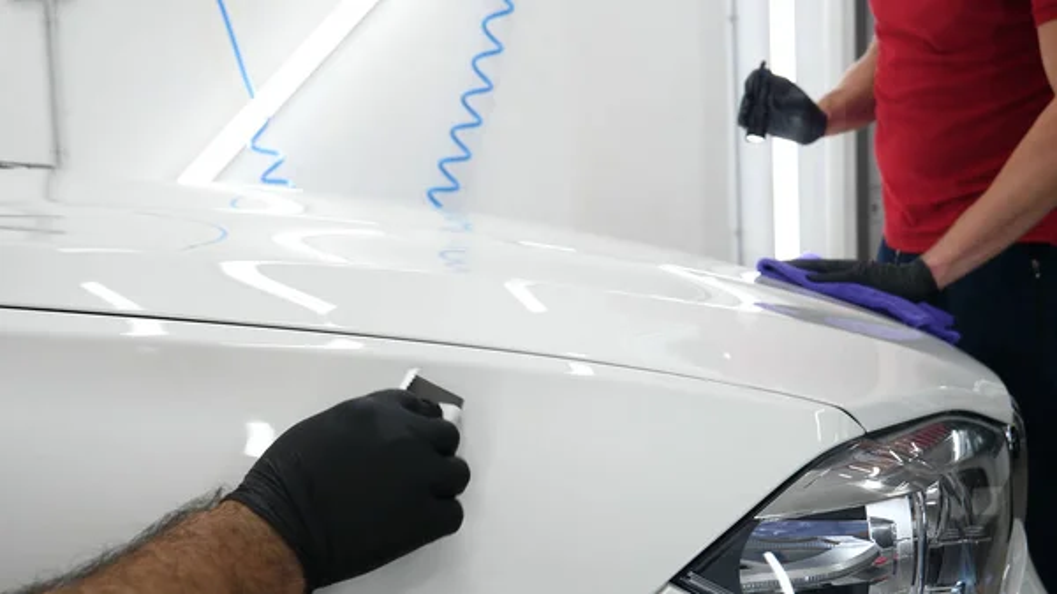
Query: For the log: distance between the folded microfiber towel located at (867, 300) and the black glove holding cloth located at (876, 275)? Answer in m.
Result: About 0.13 m.
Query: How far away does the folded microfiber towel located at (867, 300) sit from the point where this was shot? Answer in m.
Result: About 1.61 m.
